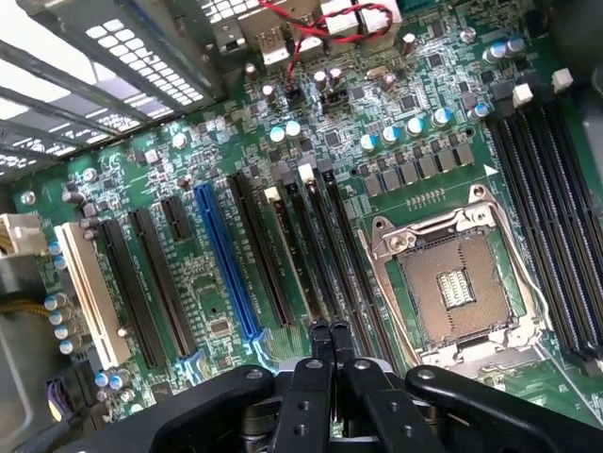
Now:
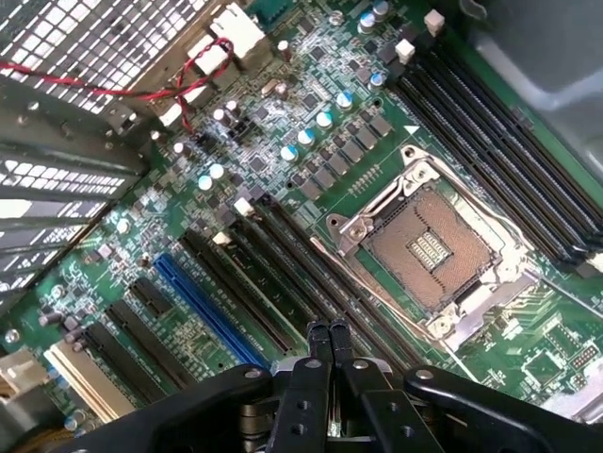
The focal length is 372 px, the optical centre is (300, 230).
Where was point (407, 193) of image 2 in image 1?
[459, 228]
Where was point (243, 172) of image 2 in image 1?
[316, 140]
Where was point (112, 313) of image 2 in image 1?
[135, 218]
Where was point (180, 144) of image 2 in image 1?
[269, 88]
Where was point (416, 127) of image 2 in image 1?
[495, 171]
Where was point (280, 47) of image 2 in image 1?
[405, 39]
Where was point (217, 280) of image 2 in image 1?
[248, 230]
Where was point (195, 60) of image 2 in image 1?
[326, 18]
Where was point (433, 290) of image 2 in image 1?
[443, 326]
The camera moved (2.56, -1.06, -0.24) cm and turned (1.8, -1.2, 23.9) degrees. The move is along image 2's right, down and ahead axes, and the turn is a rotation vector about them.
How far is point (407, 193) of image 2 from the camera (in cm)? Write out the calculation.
Match in image 1: (459, 228)
Lens distortion: small
Without the rotation = (459, 228) rotated by (-1.8, 1.2, -23.9) degrees = (455, 173)
Shift in x = 455 − 407 = 48 px
Pixels from centre = 455 − 300 = 155 px
Depth = (focal length × move right − pixels from centre × move ahead) ÷ shift = (372 × 2.56 − 155 × (-0.24)) ÷ 48 = (952.32 − (-37.2)) ÷ 48 = 989.52 ÷ 48 = 20.6 cm
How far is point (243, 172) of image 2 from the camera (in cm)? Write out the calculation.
Match in image 1: (316, 140)
Lens distortion: small
Without the rotation = (316, 140) rotated by (-1.8, 1.2, -23.9) degrees = (288, 152)
Shift in x = 288 − 243 = 45 px
Pixels from centre = 288 − 300 = -12 px
Depth = (focal length × move right − pixels from centre × move ahead) ÷ shift = (372 × 2.56 − (-12) × (-0.24)) ÷ 45 = (952.32 − 2.88) ÷ 45 = 949.44 ÷ 45 = 21.1 cm
